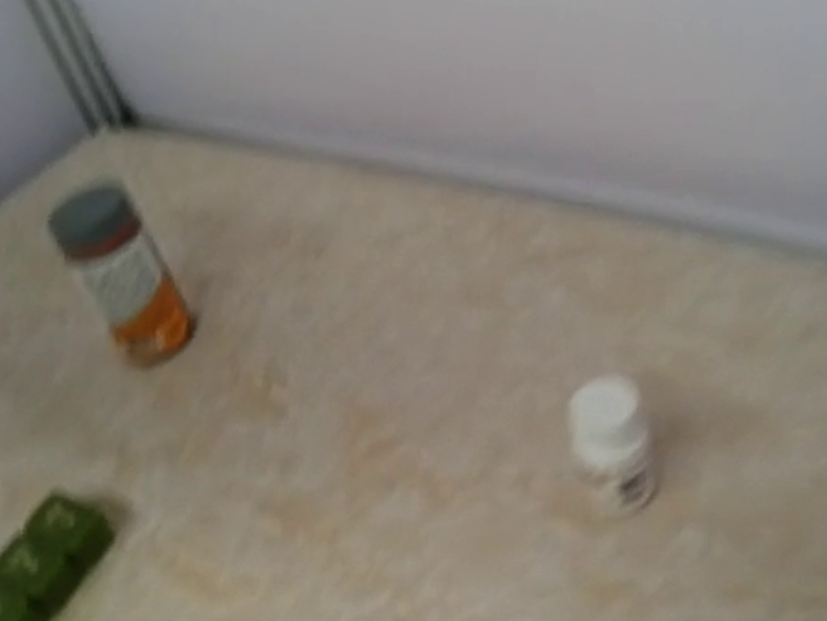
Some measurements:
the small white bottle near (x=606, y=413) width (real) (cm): 3.4
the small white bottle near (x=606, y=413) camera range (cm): 38.8
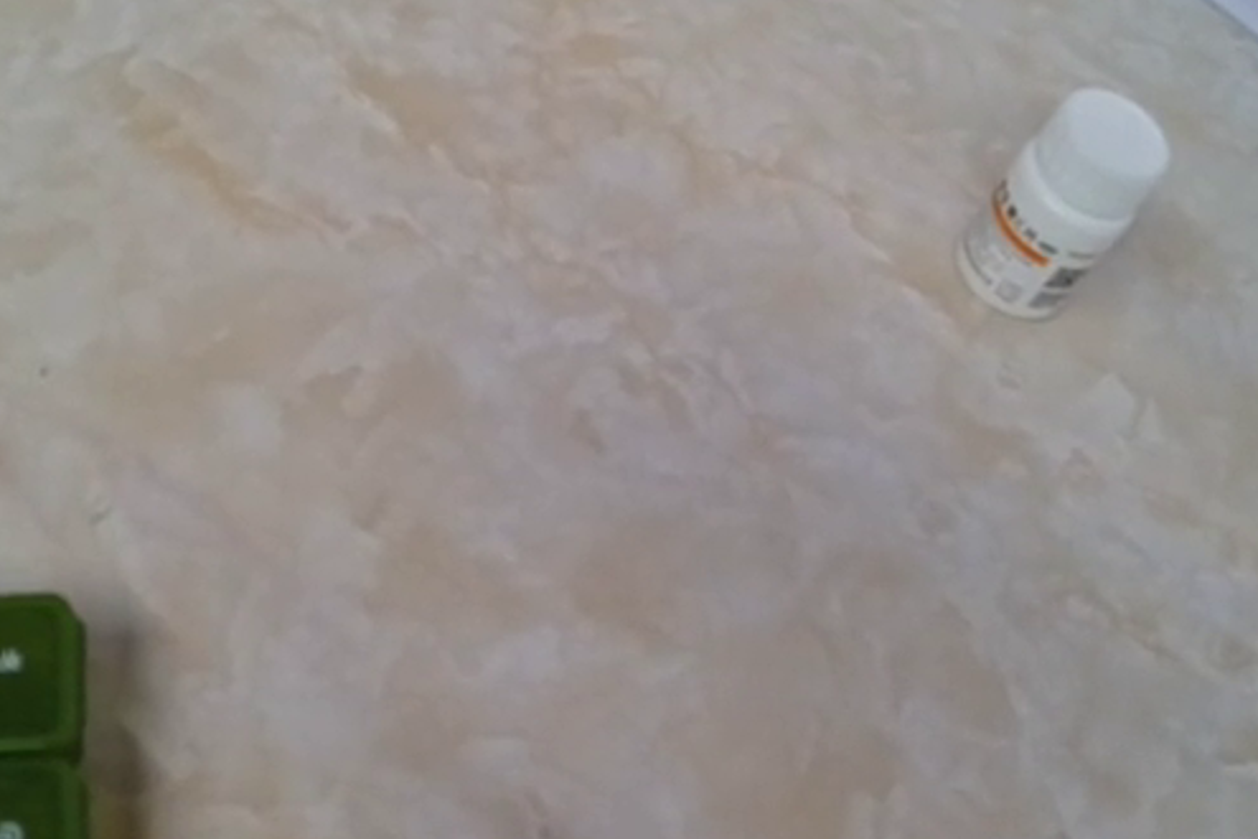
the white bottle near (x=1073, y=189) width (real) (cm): 3.1
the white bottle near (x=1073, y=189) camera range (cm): 29.2
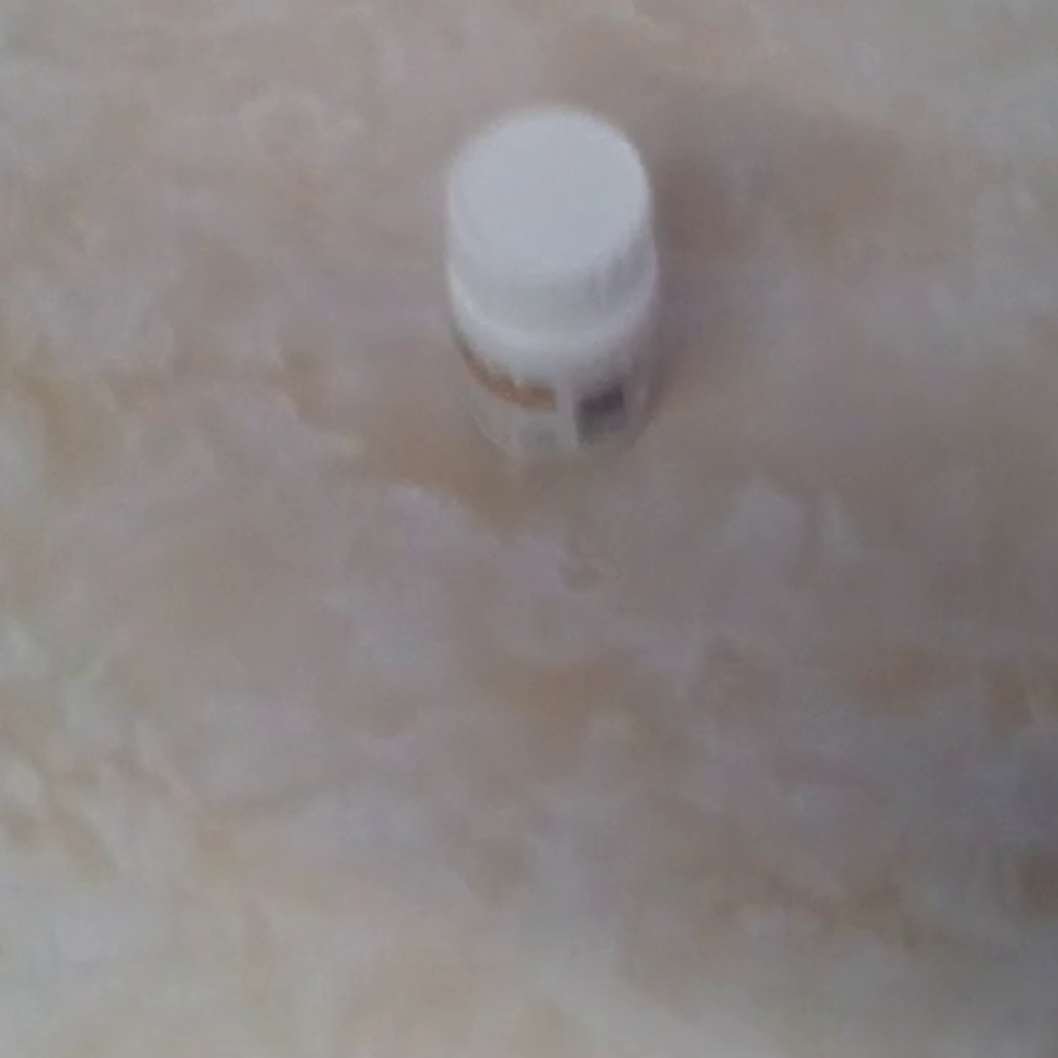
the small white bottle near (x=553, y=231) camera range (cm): 20.2
